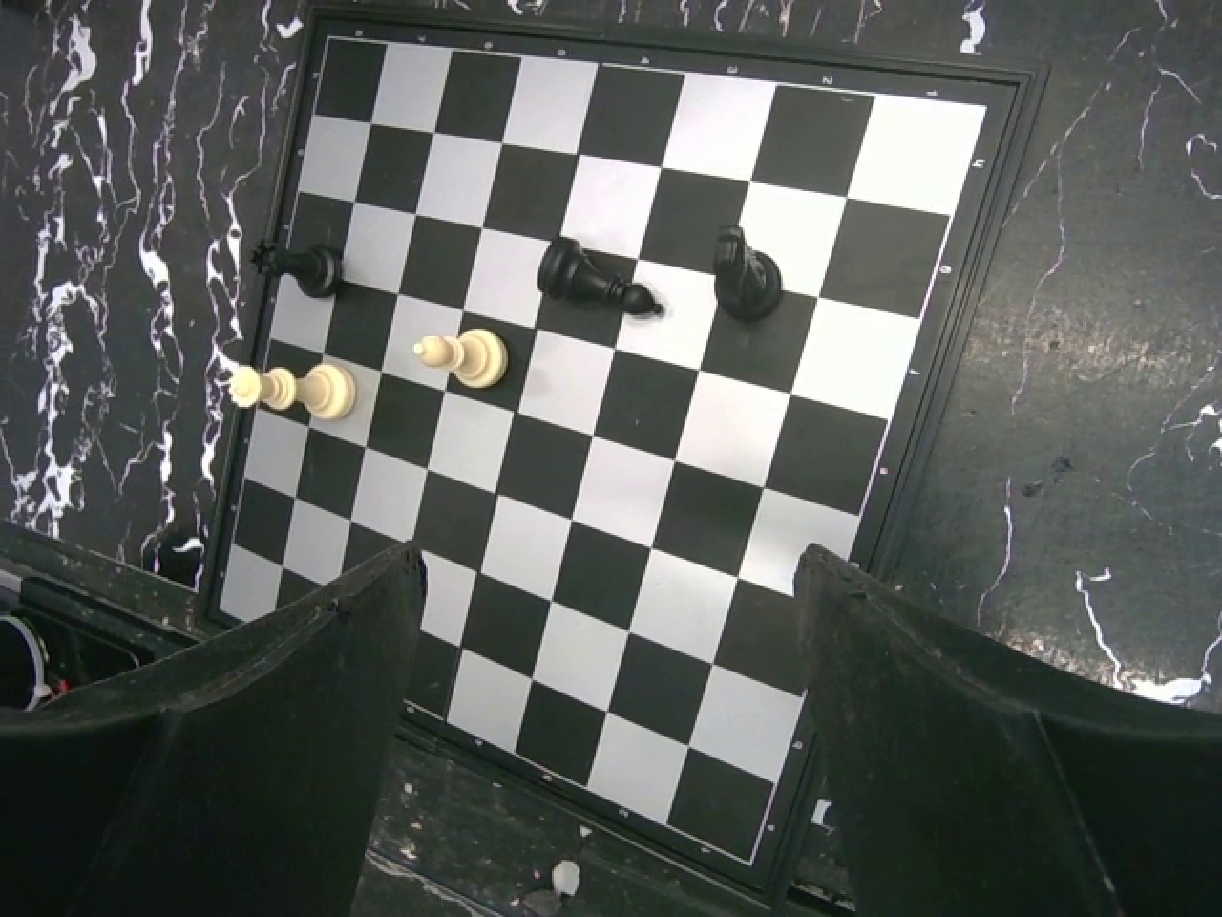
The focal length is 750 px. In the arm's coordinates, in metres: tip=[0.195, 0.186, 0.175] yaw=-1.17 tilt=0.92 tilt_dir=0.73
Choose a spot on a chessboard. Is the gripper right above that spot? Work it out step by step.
Chessboard: pixel (613, 507)
Where the gripper would land: (755, 515)
Gap right in the image ≈ -0.057 m
Gap up in the image ≈ 0.002 m
Image right, in the arm's axes = (cos(yaw), sin(yaw)) = (cos(-1.17), sin(-1.17)) = (0.390, -0.921)
Image up, in the arm's axes = (-sin(yaw), cos(yaw)) = (0.921, 0.390)
Move = gap right × image right + gap up × image up = -0.057 × (0.390, -0.921) + 0.002 × (0.921, 0.390) = (-0.020, 0.053) m
Goal = tip + move = (0.195, 0.186) + (-0.020, 0.053) = (0.175, 0.239) m
Distance to move = √((-0.020)² + 0.053²) = 0.057 m
Lined up (within 0.02 m)? 0.057 ≥ 0.02, so no
